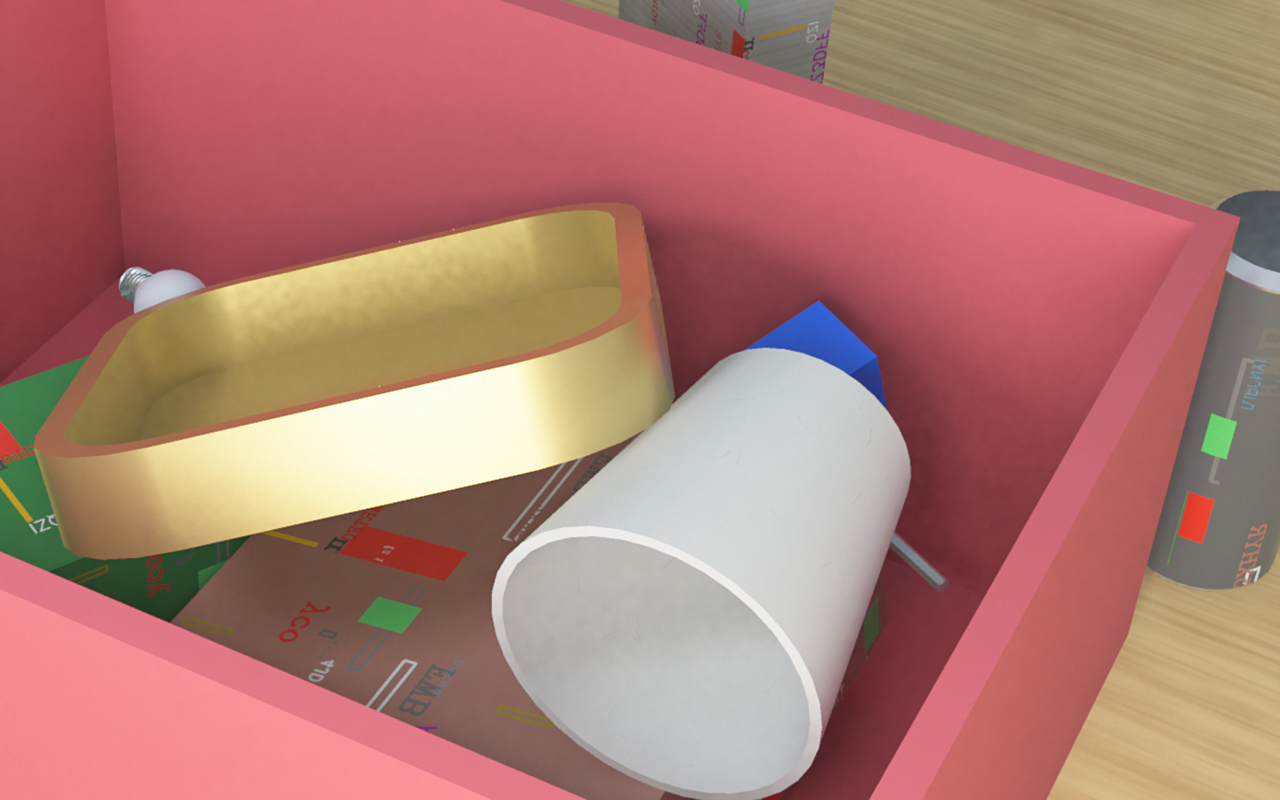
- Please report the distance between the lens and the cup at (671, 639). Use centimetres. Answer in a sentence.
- The camera is separated from the cup at (671, 639) by 68.2 cm.
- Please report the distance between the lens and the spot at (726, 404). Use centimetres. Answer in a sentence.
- The spot at (726, 404) sits 64.9 cm from the camera.
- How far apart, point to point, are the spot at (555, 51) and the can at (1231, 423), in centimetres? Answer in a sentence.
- From the spot at (555, 51) to the can at (1231, 423) it is 24.5 cm.
